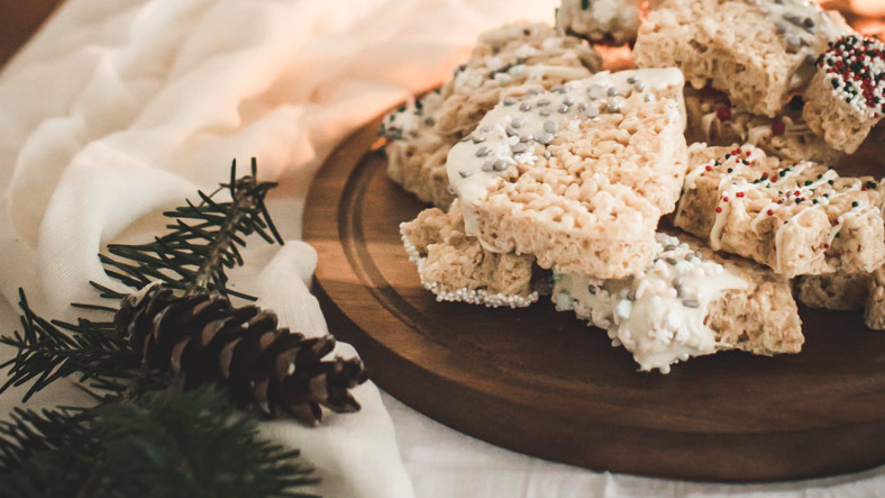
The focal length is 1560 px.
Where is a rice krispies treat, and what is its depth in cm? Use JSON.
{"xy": [686, 307], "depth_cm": 46.9}
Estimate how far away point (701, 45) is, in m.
0.531
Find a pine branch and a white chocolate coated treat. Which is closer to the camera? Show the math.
Pine branch: at (216, 483), depth ≈ 42.8 cm
White chocolate coated treat: at (543, 125), depth ≈ 51.7 cm
Comparison: 42.8 < 51.7
Closer to the camera: pine branch
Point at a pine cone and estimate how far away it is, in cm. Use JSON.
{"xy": [237, 353], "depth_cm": 46.6}
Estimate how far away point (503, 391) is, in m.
0.471
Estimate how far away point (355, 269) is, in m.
0.530
